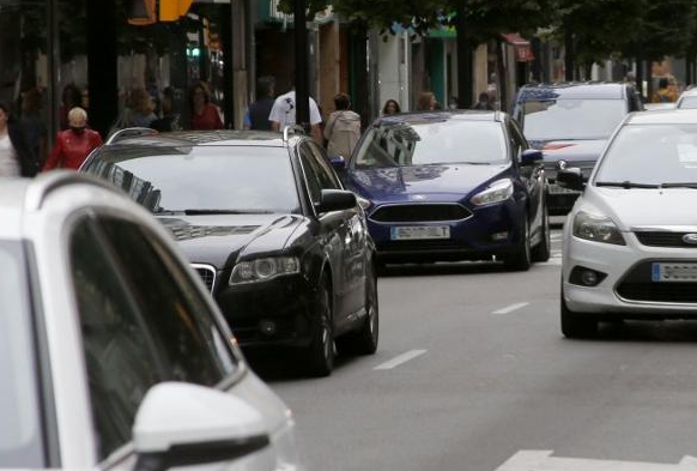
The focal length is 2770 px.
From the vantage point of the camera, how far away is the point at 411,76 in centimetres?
6921

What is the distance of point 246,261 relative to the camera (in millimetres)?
16761

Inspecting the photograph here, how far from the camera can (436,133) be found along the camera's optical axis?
28.6 m

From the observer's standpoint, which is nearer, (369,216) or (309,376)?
(309,376)

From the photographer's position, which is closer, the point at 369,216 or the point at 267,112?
the point at 369,216

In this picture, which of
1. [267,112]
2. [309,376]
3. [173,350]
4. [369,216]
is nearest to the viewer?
[173,350]

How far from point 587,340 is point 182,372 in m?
14.3

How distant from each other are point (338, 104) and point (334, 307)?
21.5 meters

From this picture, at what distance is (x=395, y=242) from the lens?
1062 inches

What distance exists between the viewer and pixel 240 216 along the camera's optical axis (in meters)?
17.5

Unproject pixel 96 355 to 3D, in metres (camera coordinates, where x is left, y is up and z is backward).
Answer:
(0.44, -0.21, -4.82)

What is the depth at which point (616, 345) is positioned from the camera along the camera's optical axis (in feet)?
63.2

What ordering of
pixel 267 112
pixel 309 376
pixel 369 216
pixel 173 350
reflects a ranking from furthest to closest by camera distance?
1. pixel 267 112
2. pixel 369 216
3. pixel 309 376
4. pixel 173 350

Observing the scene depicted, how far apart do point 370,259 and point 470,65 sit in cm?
3713

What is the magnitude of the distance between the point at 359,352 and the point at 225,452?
47.6 ft

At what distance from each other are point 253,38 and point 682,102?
928 inches

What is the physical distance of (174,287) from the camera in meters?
5.79

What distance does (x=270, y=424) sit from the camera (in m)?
5.65

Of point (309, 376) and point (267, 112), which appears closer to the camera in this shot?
point (309, 376)

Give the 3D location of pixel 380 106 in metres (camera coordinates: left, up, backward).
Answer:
(-0.74, 3.00, -64.29)

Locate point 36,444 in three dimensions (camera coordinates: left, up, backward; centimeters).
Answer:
(50, -34, -447)

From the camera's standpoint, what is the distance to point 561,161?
3700 cm

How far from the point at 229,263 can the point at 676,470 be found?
4.63 m
